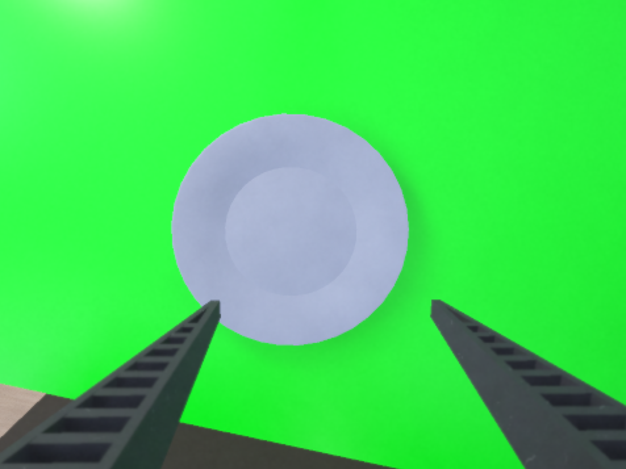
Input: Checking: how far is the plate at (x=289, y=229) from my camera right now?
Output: 444 millimetres
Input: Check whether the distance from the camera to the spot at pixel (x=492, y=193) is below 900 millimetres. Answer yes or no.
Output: Yes
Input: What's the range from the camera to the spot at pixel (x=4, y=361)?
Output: 467 millimetres
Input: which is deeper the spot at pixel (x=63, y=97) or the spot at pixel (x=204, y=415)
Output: The spot at pixel (x=204, y=415)
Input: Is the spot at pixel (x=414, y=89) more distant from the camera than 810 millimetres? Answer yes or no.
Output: No
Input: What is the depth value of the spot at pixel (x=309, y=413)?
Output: 501 millimetres
